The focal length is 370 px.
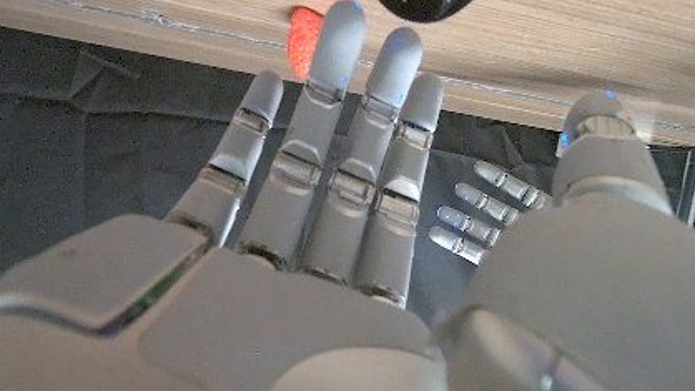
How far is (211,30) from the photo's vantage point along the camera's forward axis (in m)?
0.36

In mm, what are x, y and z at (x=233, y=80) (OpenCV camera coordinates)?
(-206, -192, 665)

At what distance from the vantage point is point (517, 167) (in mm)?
787

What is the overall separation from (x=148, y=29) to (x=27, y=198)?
1.457 feet

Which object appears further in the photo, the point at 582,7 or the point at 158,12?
the point at 158,12

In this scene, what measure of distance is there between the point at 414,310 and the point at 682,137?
52.7 cm

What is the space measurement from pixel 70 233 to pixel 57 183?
84 millimetres

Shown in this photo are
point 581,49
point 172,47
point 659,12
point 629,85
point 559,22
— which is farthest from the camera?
point 172,47

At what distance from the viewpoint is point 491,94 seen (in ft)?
1.49

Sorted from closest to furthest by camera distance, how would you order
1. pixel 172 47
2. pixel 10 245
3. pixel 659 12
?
pixel 659 12, pixel 172 47, pixel 10 245

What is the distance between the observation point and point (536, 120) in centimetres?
64.7

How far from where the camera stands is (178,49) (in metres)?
0.50

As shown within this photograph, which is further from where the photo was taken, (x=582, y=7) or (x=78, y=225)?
(x=78, y=225)

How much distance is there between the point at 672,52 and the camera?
23.0 cm

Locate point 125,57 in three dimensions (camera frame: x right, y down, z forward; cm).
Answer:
(-38.0, -21.8, 62.7)

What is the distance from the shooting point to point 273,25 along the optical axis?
1.021 feet

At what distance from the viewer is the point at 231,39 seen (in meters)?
0.39

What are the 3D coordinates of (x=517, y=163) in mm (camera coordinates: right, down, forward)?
(361, -62, 786)

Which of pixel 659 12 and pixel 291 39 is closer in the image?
pixel 659 12

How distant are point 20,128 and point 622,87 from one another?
84.6 cm

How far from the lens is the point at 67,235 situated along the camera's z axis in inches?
25.76

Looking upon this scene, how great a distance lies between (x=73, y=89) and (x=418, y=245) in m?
0.68

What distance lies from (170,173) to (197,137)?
78 mm
